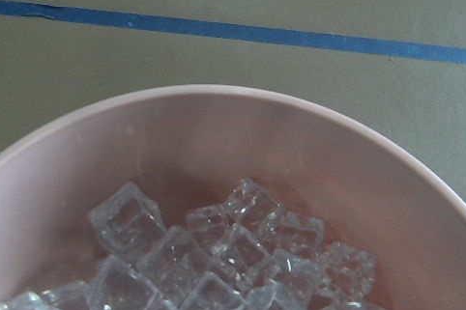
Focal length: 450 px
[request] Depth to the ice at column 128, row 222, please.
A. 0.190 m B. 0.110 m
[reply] A
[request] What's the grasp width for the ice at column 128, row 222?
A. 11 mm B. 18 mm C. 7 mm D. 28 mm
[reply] D
